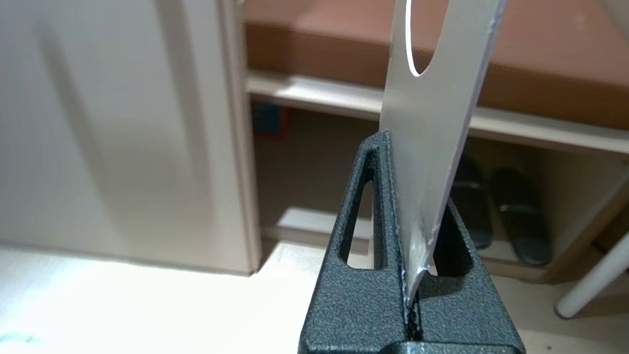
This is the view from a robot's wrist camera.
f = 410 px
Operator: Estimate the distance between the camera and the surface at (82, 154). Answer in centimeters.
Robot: 69.8 cm
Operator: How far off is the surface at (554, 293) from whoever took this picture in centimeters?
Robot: 91.5 cm
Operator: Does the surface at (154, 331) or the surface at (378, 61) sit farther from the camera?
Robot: the surface at (154, 331)
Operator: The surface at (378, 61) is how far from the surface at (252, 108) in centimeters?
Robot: 46.9 cm
